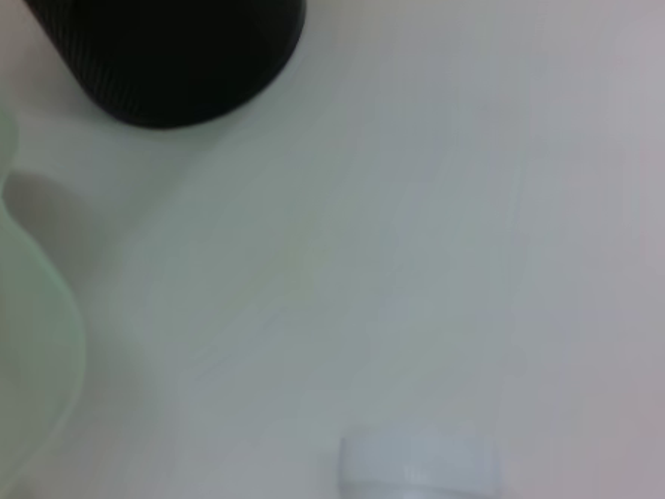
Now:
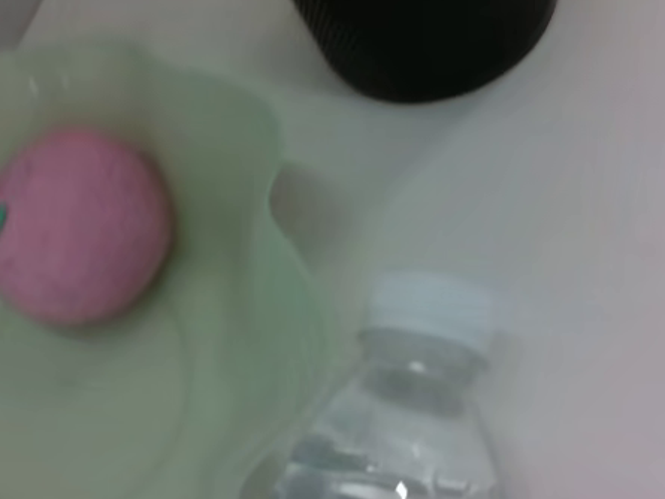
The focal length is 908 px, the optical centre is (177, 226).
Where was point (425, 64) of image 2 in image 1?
[174, 84]
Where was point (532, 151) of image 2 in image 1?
[286, 173]
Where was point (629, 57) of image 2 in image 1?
[373, 77]
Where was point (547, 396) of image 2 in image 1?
[308, 426]
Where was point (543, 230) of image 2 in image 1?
[298, 252]
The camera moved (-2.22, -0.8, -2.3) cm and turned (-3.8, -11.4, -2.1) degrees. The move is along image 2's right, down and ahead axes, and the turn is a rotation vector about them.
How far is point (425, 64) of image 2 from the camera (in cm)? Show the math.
Same point in image 1: (174, 84)
Lens distortion: small
With the camera's turn undone = (174, 84) rotated by (3.8, 11.4, 2.1) degrees = (365, 21)
Disparity in x = 365 - 425 = -60 px
Pixels from centre = 365 - 177 = 188 px
Depth = (focal length * move right - pixels from centre * move ahead) / disparity = (908 * (-2.22) - 188 * (-2.3)) / (-60) = (-2015.76 - (-432.4)) / (-60) = -1583.36 / (-60) = 26.4 cm
